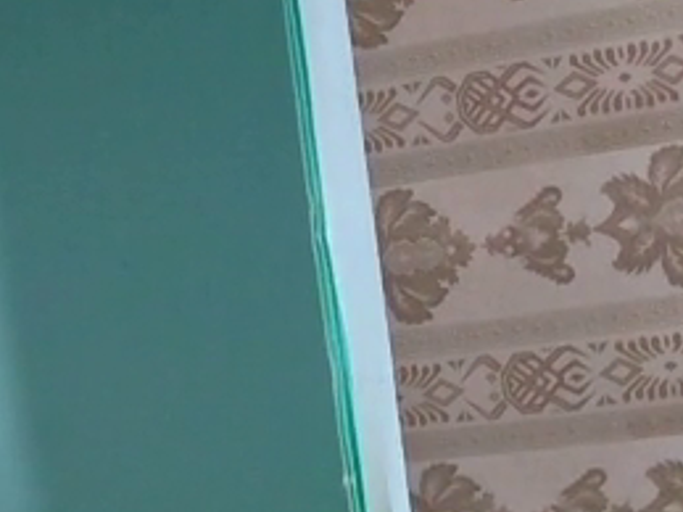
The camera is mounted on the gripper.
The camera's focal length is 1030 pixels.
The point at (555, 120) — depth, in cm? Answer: about 50.1cm
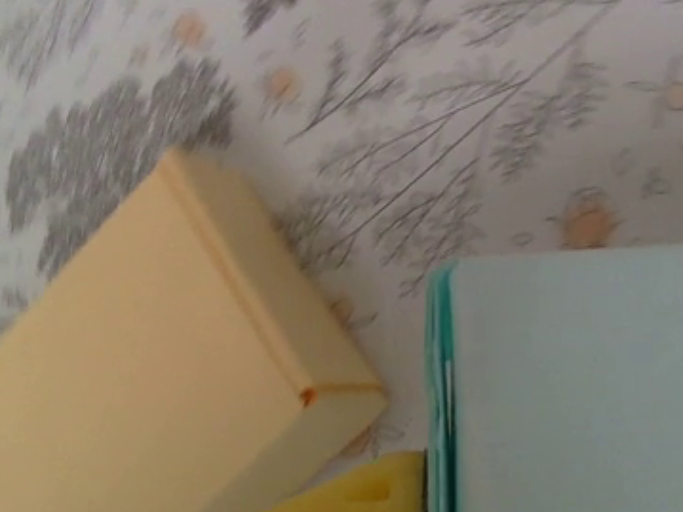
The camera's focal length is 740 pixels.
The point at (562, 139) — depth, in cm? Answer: about 23.0cm
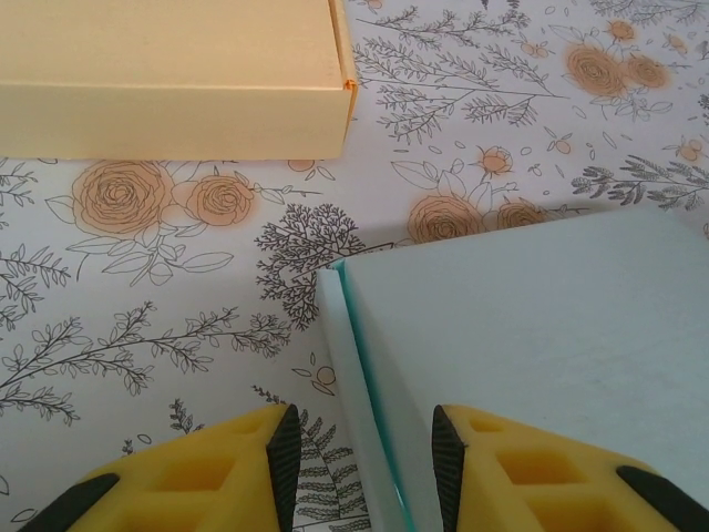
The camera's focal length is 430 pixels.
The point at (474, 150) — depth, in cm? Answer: about 23.3cm
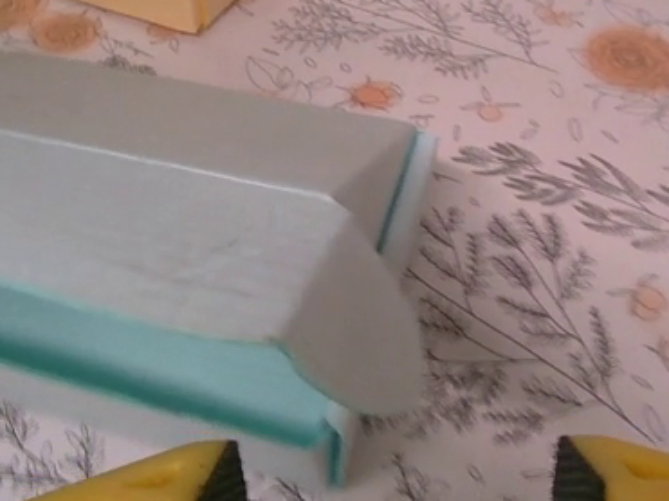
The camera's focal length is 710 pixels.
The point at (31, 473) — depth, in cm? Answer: about 20.2cm
